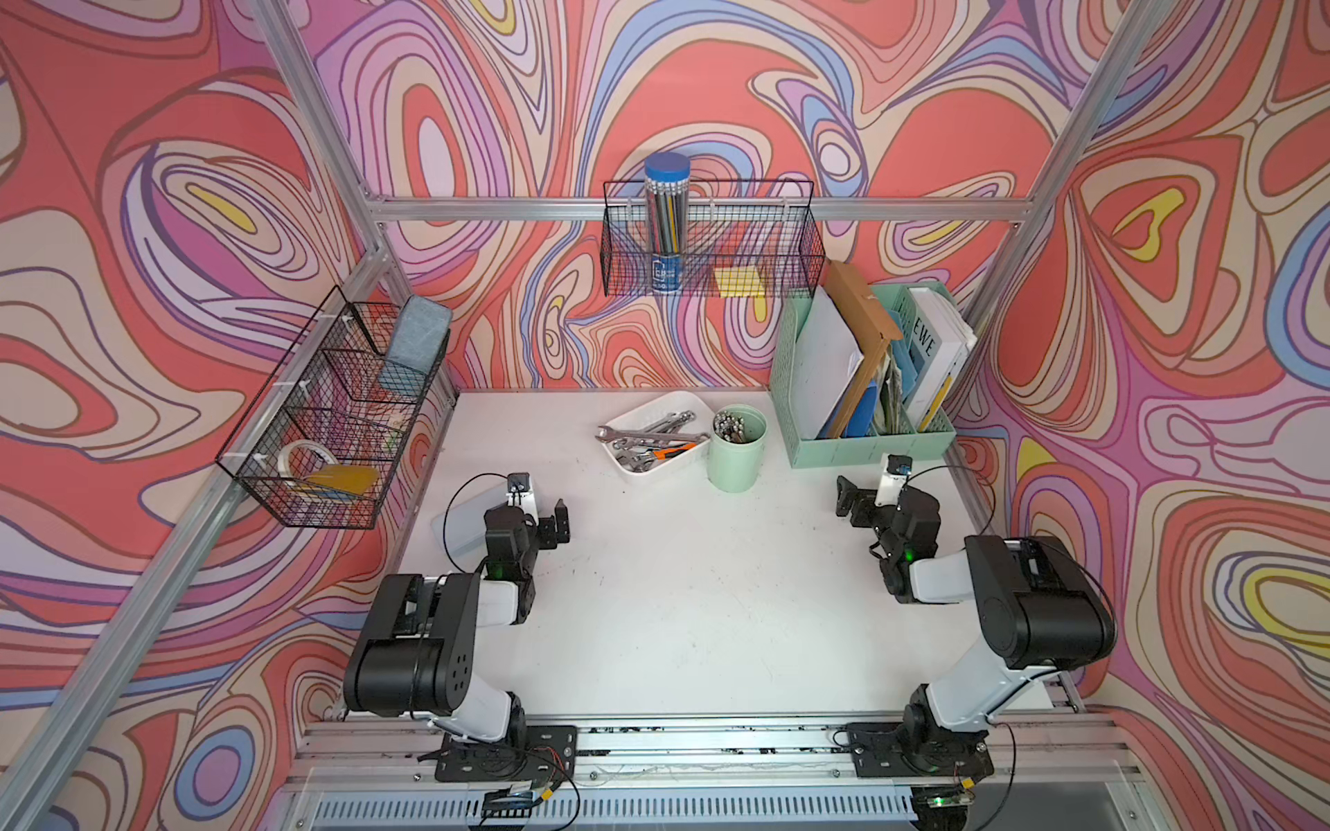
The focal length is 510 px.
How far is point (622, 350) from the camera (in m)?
1.181
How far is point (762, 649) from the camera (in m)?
0.852
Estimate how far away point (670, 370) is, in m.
1.227
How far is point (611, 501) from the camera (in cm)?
111.3
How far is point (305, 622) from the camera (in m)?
0.780
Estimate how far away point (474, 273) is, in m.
1.026
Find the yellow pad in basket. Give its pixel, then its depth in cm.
(353, 478), 68.5 cm
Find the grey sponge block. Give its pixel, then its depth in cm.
(420, 334), 82.5 cm
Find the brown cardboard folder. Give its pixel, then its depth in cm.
(875, 332), 84.6 cm
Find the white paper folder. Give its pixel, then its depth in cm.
(828, 355), 97.1 cm
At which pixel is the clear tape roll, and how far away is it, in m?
(282, 469), 0.667 m
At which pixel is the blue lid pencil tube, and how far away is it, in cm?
(665, 237), 79.3 cm
